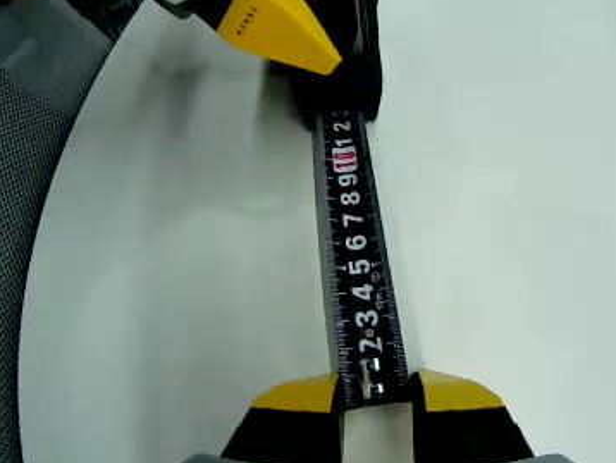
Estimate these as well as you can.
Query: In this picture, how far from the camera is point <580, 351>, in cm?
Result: I'd estimate 11.1 cm.
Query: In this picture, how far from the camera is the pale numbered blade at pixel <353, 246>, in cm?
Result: I'd estimate 13.6 cm.
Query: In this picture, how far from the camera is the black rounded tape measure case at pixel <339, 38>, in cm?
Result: I'd estimate 14.1 cm.
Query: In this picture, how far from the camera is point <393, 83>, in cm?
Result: I'd estimate 18.8 cm.
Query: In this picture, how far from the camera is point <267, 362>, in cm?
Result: I'd estimate 13.9 cm.
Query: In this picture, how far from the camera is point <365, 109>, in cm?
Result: I'd estimate 16.9 cm.
